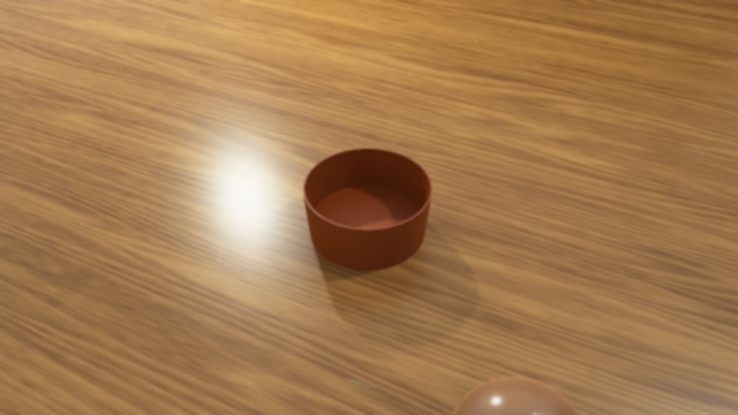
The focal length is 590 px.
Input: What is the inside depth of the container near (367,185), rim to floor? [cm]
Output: 3.4
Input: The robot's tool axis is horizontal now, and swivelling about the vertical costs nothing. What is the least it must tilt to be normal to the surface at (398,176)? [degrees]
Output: 4
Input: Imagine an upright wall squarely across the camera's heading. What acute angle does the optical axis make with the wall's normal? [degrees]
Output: 41
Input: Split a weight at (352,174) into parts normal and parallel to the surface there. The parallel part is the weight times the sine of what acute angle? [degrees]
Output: 86
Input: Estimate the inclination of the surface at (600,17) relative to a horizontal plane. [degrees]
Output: 0
